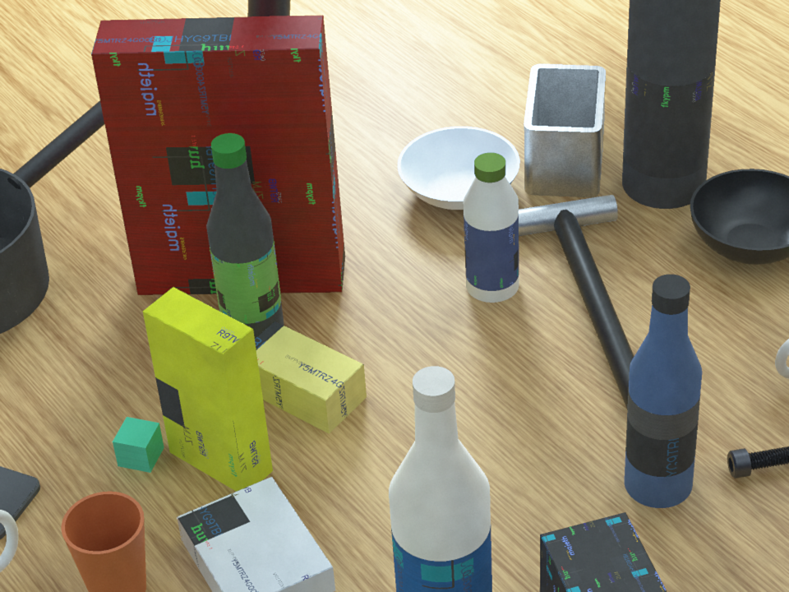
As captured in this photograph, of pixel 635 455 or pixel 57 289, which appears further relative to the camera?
pixel 57 289

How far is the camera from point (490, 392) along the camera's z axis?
1.706m

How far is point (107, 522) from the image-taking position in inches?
60.45

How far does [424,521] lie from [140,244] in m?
0.568

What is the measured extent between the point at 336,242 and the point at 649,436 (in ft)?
1.321

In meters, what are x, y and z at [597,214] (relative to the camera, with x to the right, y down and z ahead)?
(0.207, -0.084, 1.865)

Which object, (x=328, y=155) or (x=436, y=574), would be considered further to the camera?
(x=328, y=155)

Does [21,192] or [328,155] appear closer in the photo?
[328,155]

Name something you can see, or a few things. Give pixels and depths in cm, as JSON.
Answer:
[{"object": "cube", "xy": [138, 444], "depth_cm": 163.4}]

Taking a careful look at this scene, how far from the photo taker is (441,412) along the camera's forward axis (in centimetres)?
129.3

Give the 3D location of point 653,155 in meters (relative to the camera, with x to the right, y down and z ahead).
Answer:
(0.263, -0.142, 1.853)

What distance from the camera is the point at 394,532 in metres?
1.375

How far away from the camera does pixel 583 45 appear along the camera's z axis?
2126 millimetres

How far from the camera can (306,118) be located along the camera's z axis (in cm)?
168.1

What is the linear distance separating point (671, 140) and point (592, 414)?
1.061ft

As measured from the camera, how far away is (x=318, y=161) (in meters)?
1.713

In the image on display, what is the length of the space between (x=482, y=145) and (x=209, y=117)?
379mm

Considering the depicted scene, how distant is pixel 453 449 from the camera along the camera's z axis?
52.07 inches
